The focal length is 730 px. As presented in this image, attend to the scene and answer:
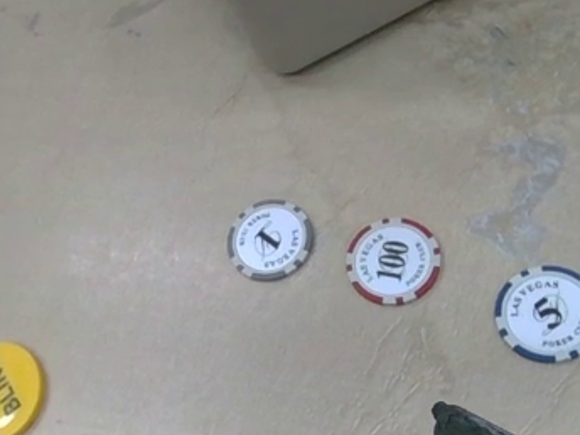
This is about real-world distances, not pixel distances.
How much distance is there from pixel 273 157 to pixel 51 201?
0.397 feet

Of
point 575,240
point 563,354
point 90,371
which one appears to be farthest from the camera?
point 90,371

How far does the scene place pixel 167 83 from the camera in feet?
1.298

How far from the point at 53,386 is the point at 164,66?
0.181 metres

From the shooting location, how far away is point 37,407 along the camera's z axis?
32.7cm

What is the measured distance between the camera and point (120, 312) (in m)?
0.342

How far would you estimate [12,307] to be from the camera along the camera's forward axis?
0.358 m

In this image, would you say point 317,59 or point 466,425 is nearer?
point 466,425

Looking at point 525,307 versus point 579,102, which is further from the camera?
point 579,102

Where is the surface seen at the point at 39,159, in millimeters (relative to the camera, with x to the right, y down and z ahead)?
(-137, -32, 394)

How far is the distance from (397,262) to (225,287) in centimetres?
7.8

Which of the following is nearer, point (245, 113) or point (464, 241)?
point (464, 241)

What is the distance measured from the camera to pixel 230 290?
0.335 m

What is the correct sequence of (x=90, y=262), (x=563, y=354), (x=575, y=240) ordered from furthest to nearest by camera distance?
1. (x=90, y=262)
2. (x=575, y=240)
3. (x=563, y=354)

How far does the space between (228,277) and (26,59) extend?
197 millimetres

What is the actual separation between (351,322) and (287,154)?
0.092m

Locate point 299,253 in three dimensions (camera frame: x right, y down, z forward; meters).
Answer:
(0.003, 0.017, 0.332)

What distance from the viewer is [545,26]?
14.09 inches

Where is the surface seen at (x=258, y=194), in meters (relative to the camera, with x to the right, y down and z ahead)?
(-0.016, -0.010, 0.354)

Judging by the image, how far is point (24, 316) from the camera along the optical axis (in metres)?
0.354

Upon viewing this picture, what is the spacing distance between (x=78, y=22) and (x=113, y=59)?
40 mm

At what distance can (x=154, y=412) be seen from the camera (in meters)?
0.317

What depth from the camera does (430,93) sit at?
0.356m
